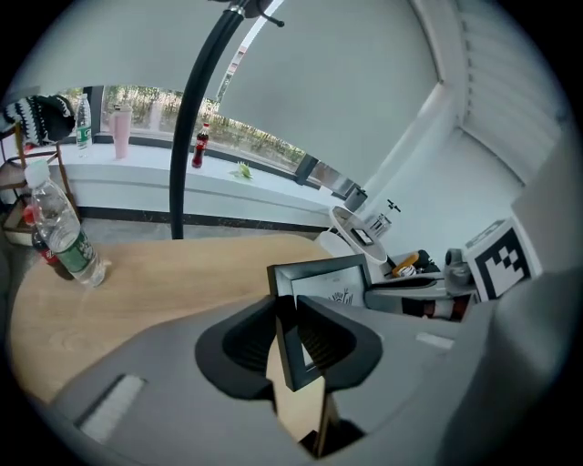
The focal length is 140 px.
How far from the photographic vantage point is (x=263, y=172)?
1.047 meters

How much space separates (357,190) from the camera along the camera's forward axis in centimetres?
149.2

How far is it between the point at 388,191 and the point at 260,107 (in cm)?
179.2

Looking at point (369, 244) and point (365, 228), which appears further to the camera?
point (365, 228)

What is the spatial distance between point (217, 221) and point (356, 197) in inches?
58.43

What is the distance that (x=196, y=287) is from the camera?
9.51 inches

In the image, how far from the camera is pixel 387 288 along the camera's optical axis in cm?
14.9

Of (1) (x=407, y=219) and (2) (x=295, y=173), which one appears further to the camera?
(1) (x=407, y=219)

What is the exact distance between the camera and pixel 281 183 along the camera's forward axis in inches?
42.11

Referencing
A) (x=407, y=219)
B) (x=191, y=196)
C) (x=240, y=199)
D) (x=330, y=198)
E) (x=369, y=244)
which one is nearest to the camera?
(x=191, y=196)

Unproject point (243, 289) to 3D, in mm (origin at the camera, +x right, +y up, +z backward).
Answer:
(-106, -135, -293)

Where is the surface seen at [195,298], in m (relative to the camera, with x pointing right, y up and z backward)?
(-0.188, -0.136, -0.226)

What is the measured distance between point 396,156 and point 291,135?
139.9 centimetres

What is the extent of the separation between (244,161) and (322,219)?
93.6 cm

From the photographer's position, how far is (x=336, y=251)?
1126 mm

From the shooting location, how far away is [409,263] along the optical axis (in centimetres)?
149.4

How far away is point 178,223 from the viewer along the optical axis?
0.442 metres
